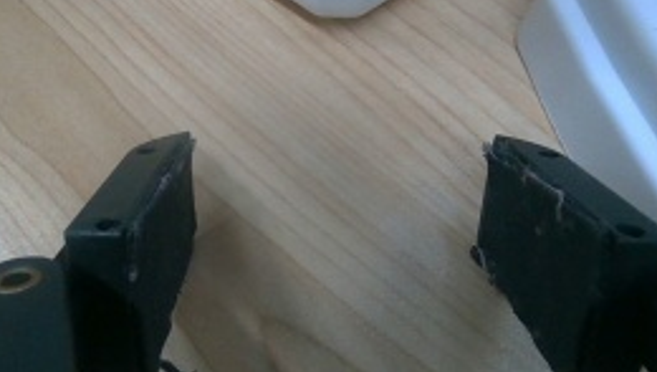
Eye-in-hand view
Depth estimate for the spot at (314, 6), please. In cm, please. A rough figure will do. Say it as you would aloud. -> Twelve centimetres.
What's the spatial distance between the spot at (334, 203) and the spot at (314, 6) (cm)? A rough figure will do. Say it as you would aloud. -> Five centimetres.
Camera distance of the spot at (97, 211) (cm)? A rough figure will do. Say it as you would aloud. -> Seven centimetres.
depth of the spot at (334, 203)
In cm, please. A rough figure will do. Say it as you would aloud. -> Eleven centimetres.
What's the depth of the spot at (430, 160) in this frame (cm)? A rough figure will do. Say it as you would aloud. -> Twelve centimetres.
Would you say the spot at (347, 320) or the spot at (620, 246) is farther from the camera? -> The spot at (347, 320).
